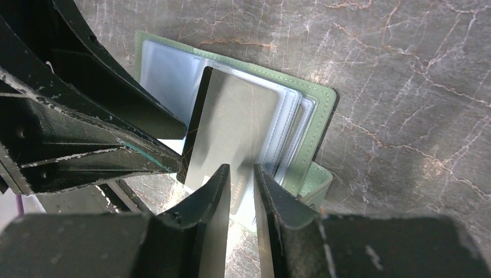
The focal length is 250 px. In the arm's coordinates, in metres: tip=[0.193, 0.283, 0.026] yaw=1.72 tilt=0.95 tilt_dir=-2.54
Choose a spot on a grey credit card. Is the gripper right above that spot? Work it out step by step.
Grey credit card: pixel (239, 105)
Spot straight below the gripper: (251, 166)
Gap right in the image ≈ -0.007 m
Gap up in the image ≈ 0.039 m
Image right, in the arm's axes = (cos(yaw), sin(yaw)) = (cos(1.72), sin(1.72)) = (-0.149, 0.989)
Image up, in the arm's axes = (-sin(yaw), cos(yaw)) = (-0.989, -0.149)
Move = gap right × image right + gap up × image up = -0.007 × (-0.149, 0.989) + 0.039 × (-0.989, -0.149) = (-0.038, -0.013) m
Goal = tip + move = (0.193, 0.283) + (-0.038, -0.013) = (0.155, 0.270) m
Distance to move = √((-0.038)² + (-0.013)²) = 0.040 m
Lined up (within 0.02 m)? 0.040 ≥ 0.02, so no
